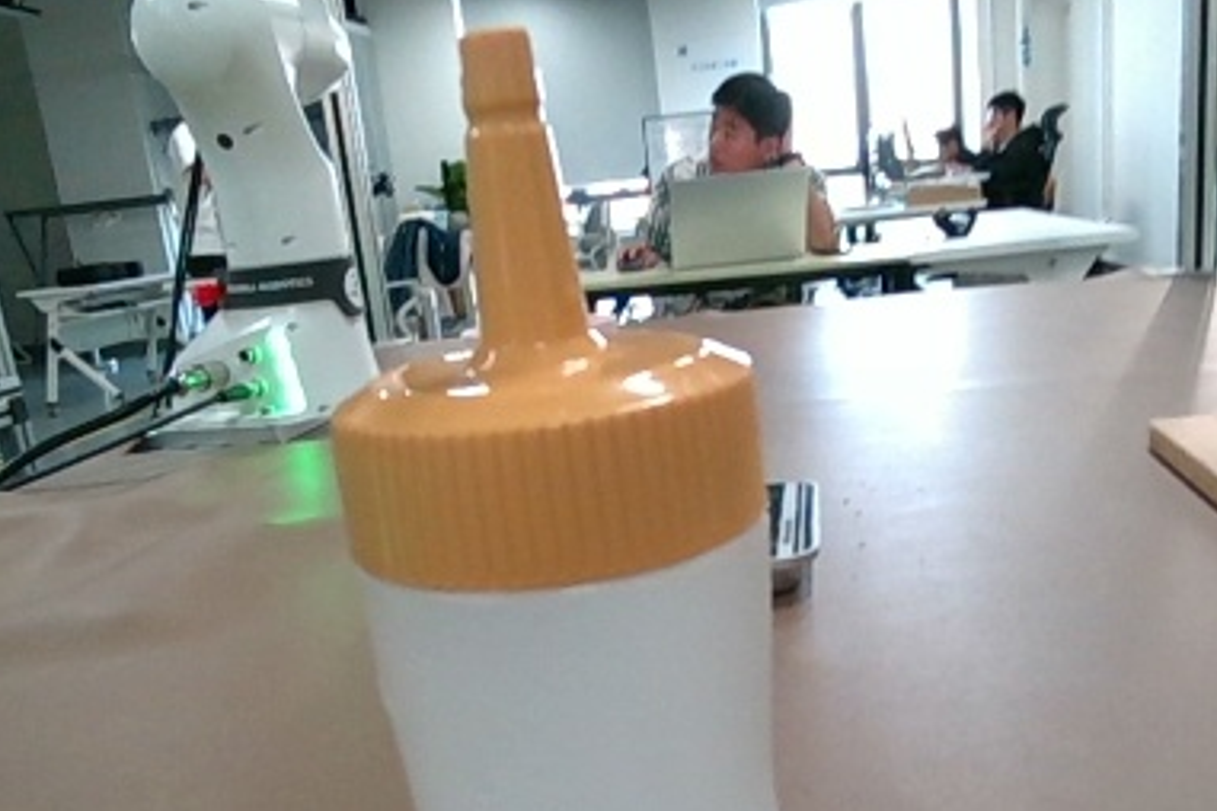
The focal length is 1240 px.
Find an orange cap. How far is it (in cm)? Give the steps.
Pixel: (557, 454)
Edges: (488, 30), (568, 586)
Apparent size = sqrt((568 - 488)^2 + (586 - 30)^2) = 562 px
Real size: about 6.4 cm
Distance from the camera = focal length * real size / apparent size = 1240 * 6.4 / 562 = 14.1 cm
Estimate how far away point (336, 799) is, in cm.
39.9
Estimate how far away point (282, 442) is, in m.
1.097
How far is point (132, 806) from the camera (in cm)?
41.1
